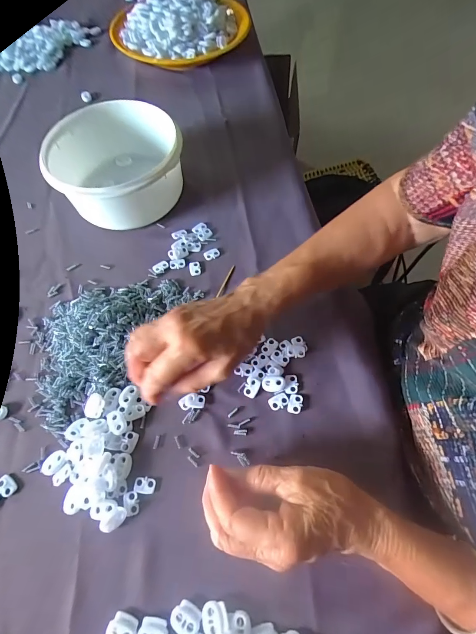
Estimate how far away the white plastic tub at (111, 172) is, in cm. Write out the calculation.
Edge pixels: (39, 164), (181, 164)
Physical size ≈ 17.8 cm
Size in the image = 181 - 39 = 142 px
Focal length ≈ 330 px
Depth = focal length * physical size / size in the image = 330 * 17.8 / 142 = 41.4 cm
